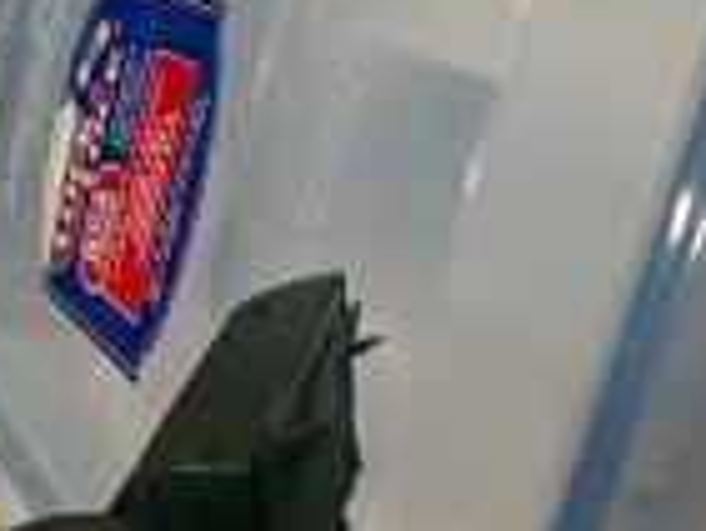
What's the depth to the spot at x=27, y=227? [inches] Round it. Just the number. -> 9
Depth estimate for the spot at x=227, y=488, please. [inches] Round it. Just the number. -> 3
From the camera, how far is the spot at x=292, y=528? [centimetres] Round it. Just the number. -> 7
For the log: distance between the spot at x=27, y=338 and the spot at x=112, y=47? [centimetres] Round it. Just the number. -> 6
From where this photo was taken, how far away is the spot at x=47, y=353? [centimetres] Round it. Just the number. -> 23
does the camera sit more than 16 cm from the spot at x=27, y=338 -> Yes
